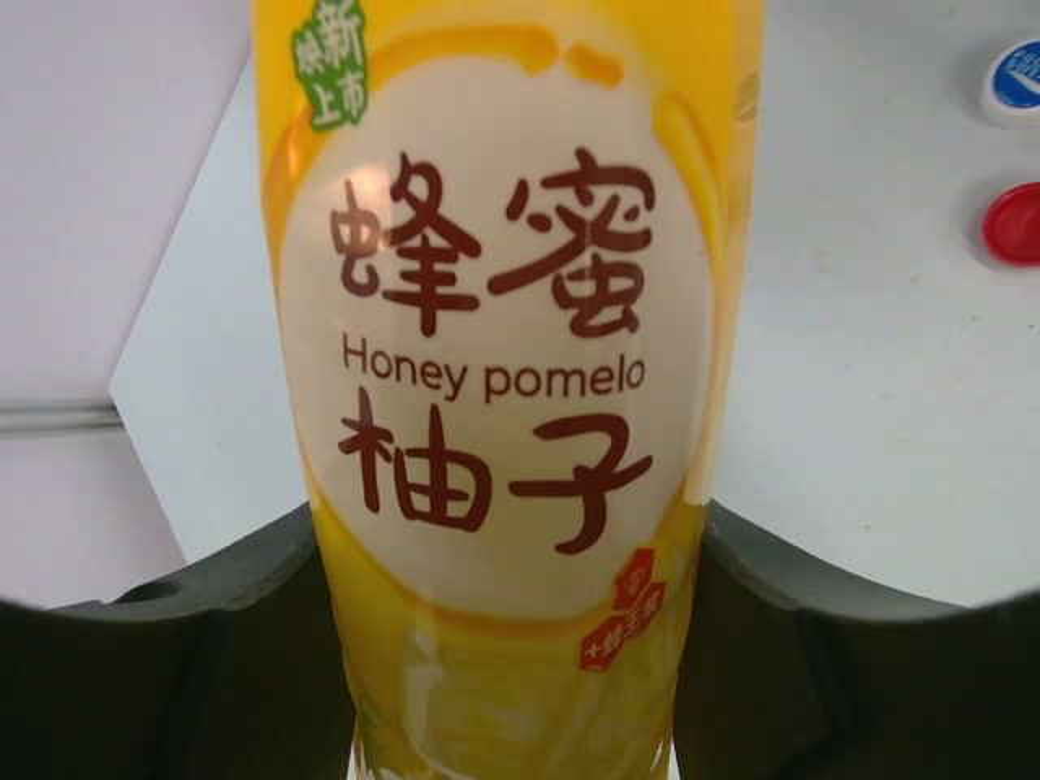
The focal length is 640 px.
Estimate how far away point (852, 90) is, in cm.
28.7
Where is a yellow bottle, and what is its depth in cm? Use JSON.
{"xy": [507, 186], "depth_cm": 5.8}
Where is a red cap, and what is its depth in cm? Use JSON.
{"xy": [1013, 218], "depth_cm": 25.1}
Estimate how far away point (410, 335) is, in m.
0.064
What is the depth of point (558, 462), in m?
0.067
